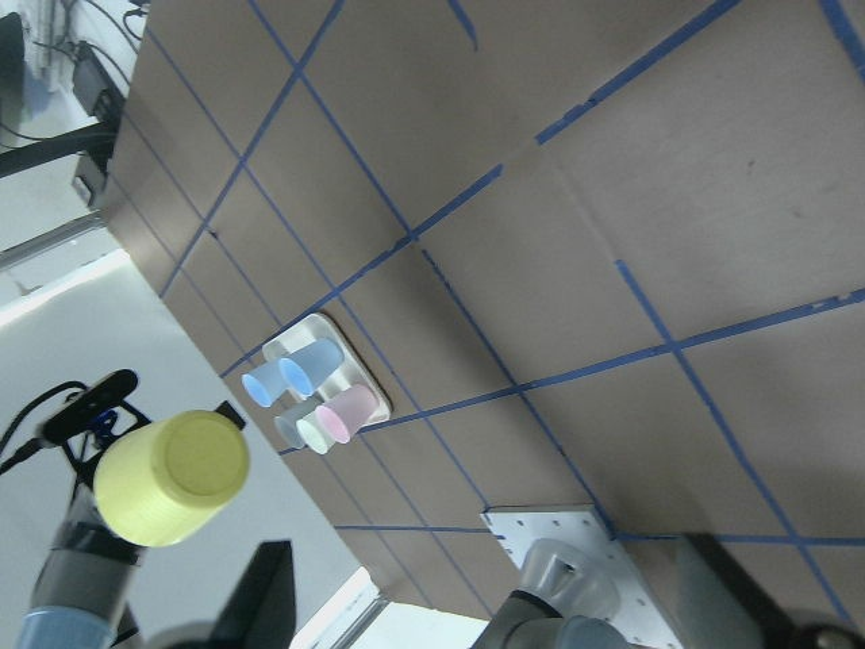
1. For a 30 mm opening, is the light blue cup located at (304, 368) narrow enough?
No.
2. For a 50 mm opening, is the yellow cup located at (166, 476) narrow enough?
No.
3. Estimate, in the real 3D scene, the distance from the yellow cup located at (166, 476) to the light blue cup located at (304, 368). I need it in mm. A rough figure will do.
I'd say 594 mm.
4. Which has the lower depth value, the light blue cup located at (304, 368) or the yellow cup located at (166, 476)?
It's the yellow cup.
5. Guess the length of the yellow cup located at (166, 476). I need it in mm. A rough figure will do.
I'd put the yellow cup located at (166, 476) at 116 mm.
